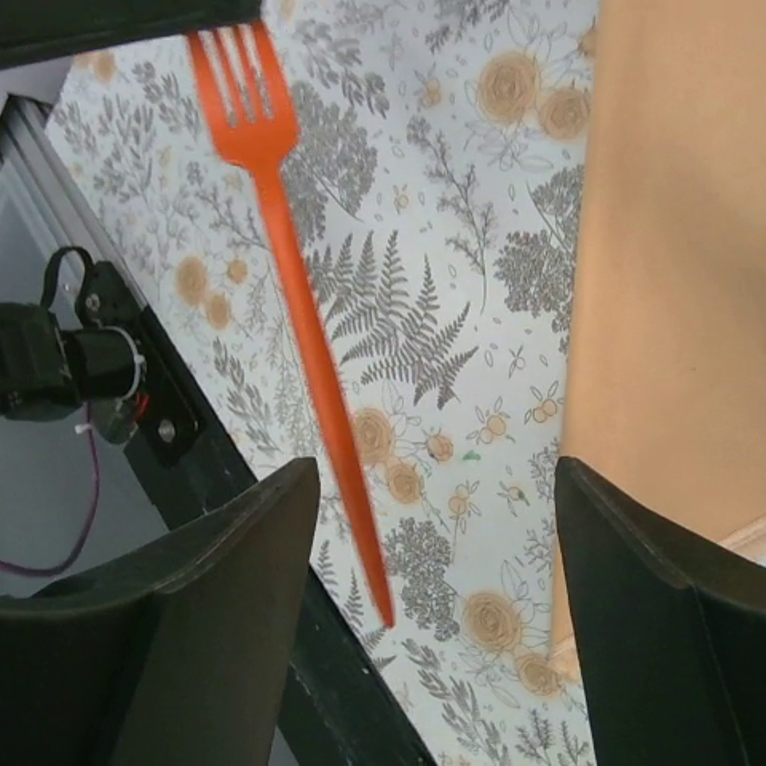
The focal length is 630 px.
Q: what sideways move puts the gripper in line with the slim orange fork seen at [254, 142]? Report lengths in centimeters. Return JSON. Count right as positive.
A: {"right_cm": -4.7}
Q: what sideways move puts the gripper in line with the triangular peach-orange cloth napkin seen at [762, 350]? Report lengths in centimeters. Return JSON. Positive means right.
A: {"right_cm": 15.9}
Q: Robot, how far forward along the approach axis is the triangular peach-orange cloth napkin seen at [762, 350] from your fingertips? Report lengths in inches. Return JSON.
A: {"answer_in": 5.2}
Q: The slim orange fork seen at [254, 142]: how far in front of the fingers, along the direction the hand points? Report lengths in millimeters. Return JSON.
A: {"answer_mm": 71}
